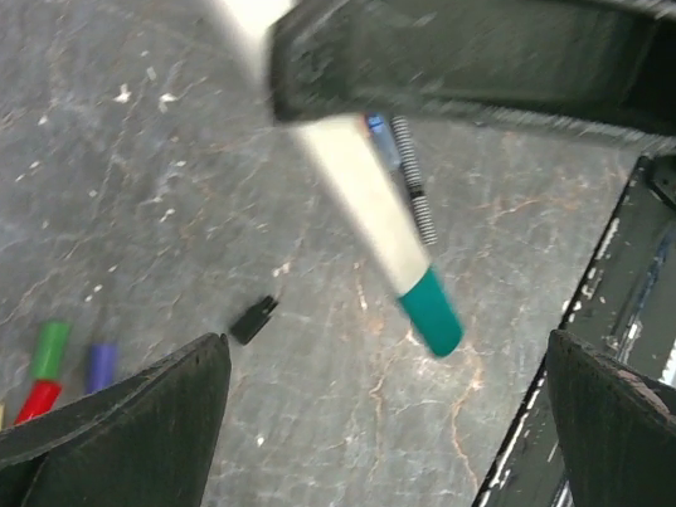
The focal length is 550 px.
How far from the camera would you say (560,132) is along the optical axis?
99 millimetres

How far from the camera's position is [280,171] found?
371mm

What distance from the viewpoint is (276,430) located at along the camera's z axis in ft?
1.131

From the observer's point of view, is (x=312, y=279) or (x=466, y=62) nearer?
(x=466, y=62)

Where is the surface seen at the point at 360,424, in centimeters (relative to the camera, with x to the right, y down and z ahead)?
(1.6, 11.5, 36.3)

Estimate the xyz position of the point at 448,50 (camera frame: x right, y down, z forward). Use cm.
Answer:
(1.9, -3.5, 9.3)

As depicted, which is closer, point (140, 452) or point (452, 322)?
point (140, 452)

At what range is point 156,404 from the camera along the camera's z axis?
0.105m

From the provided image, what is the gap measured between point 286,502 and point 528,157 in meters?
0.320

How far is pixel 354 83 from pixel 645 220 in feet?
1.555

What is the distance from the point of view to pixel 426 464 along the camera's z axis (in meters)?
0.374

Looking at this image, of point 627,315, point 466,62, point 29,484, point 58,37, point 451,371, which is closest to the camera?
point 29,484

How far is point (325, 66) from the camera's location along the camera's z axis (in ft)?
0.292

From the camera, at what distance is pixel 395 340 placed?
0.380 meters

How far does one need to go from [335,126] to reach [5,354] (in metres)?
0.281

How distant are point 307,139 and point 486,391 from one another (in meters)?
0.343

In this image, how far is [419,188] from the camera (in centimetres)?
40.3

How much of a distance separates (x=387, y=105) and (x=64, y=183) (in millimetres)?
286

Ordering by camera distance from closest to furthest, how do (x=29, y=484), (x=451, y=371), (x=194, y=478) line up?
(x=29, y=484), (x=194, y=478), (x=451, y=371)

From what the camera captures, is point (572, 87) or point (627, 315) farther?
point (627, 315)

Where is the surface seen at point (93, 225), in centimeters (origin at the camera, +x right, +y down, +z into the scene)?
(-14.0, -1.6, 33.0)

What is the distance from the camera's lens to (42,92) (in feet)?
1.090

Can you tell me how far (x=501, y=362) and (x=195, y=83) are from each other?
0.958 feet
